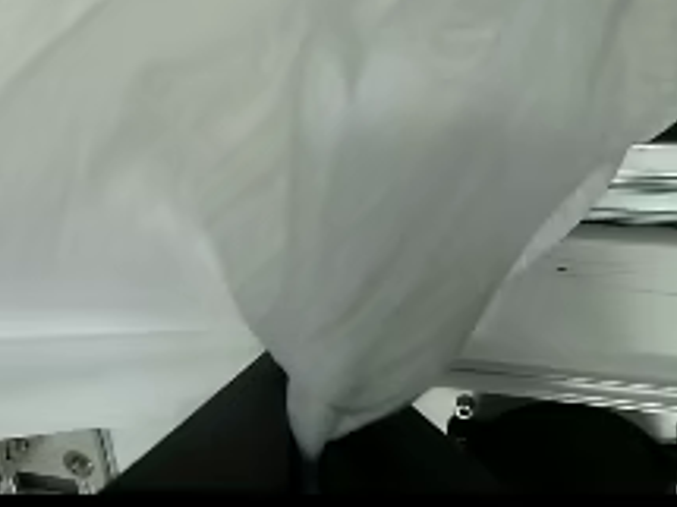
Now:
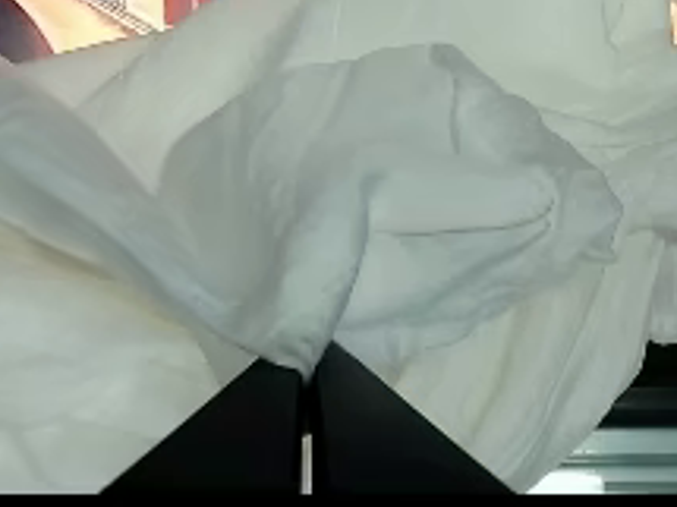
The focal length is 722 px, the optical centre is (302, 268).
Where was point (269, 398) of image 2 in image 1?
on the gripper
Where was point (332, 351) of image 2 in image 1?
on the gripper
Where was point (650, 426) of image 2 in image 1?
out of view
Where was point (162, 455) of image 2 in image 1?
on the gripper
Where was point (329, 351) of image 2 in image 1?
on the gripper
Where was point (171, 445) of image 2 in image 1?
on the gripper
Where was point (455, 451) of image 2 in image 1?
on the gripper
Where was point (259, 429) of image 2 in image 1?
on the gripper
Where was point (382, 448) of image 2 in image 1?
on the gripper
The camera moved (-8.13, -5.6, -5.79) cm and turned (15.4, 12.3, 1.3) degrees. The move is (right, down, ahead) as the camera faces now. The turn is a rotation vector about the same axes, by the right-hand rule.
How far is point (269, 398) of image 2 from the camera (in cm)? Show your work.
Match in image 1: it moves with the camera, so can't triangulate
Depth by eye: about 12.9 cm
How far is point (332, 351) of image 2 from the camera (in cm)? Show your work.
Match in image 1: it moves with the camera, so can't triangulate
Depth by eye: about 15.3 cm
